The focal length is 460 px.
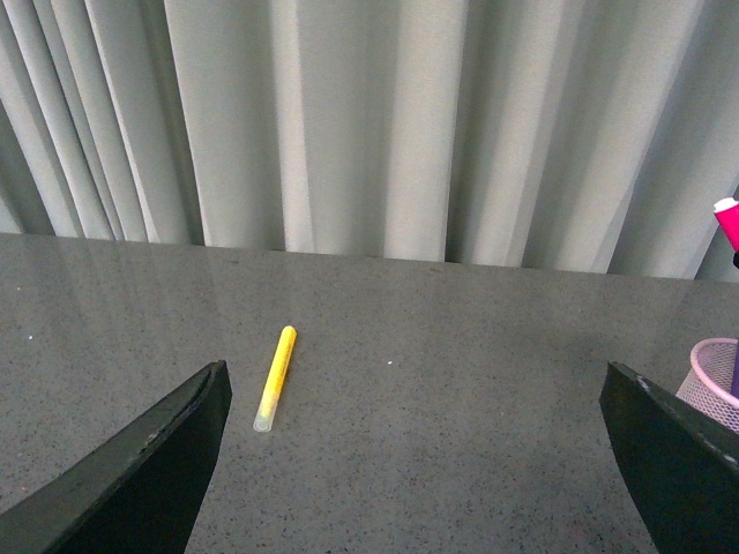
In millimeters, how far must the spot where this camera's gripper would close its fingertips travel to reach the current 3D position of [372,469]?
295

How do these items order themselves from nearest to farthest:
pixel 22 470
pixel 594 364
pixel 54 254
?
pixel 22 470
pixel 594 364
pixel 54 254

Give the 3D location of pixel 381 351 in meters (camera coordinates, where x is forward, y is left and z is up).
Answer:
(0.497, -0.013, -0.073)

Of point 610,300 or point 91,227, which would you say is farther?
point 91,227

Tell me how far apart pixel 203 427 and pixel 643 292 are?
2.247 feet

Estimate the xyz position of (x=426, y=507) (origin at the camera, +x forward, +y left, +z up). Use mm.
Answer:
(341, -43, -166)

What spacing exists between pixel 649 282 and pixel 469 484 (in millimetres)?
474

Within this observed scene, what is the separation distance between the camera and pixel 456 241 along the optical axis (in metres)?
0.702

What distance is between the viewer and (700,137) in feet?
1.873

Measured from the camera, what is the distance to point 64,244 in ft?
2.249

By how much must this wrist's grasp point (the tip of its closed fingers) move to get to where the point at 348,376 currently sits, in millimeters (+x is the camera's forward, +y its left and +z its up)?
(358, 30, -71)

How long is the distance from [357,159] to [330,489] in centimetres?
42.6

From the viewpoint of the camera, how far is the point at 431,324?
1.783ft

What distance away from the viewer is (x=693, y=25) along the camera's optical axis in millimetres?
481

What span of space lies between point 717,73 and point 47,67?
0.802 metres

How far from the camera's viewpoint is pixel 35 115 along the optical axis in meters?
0.599

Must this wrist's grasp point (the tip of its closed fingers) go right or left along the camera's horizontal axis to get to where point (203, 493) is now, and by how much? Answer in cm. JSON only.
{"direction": "left", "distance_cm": 4.1}

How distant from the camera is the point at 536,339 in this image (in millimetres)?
526

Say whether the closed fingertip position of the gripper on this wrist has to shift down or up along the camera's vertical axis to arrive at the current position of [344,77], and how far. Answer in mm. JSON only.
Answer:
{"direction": "up", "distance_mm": 272}

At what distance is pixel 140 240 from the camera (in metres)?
0.699

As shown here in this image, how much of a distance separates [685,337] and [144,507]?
62.7 centimetres

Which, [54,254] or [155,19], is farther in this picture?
[54,254]

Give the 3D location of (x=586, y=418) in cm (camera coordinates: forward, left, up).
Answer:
(42.5, -20.1, -12.5)

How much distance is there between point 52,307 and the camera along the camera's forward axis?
543 mm

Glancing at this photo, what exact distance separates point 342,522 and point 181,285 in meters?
0.388

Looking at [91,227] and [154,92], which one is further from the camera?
[91,227]

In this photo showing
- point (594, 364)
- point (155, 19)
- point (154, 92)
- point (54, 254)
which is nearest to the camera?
point (594, 364)
